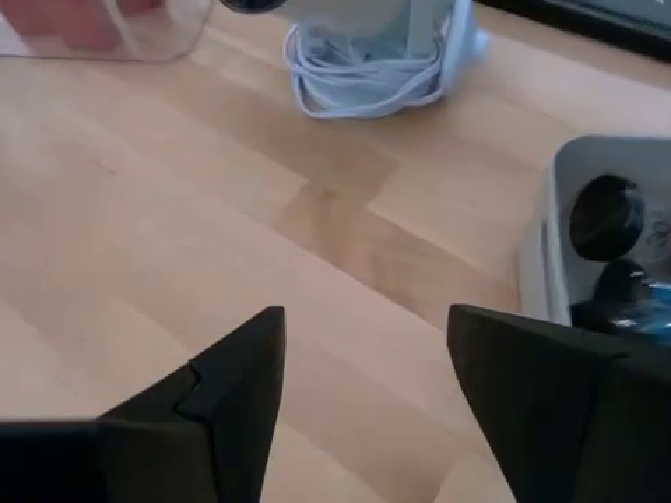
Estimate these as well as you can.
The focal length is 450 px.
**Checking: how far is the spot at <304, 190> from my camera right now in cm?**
32.3 cm

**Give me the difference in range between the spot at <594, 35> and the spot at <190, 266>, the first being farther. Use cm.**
7.3 cm

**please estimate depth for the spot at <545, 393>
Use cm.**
6.8 cm

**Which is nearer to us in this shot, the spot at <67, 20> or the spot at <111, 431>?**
the spot at <111, 431>

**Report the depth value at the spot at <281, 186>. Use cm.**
32.6 cm

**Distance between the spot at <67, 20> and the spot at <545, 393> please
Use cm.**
46.6 cm

